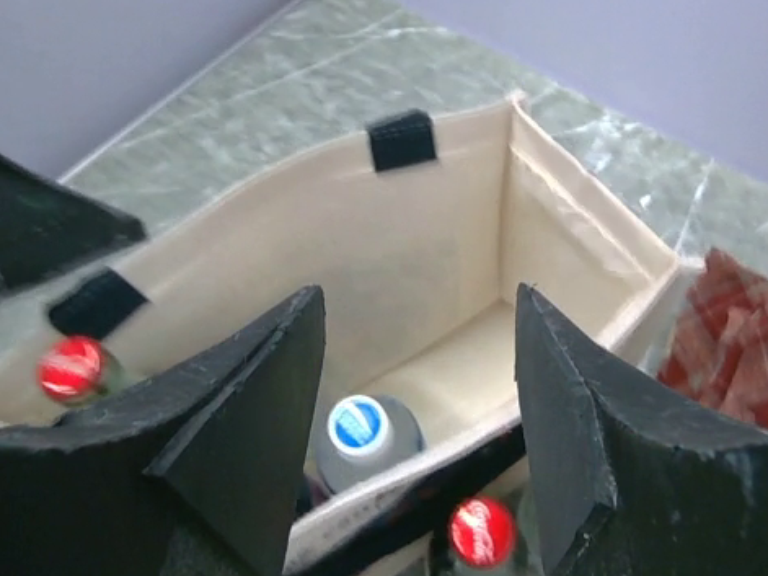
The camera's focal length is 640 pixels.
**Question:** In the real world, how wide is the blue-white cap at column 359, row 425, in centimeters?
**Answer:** 3.0 cm

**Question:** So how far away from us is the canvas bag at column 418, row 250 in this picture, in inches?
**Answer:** 17.4 in

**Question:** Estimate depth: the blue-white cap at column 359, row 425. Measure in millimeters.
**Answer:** 322 mm

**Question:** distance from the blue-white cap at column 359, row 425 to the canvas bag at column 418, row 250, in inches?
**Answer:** 5.8 in

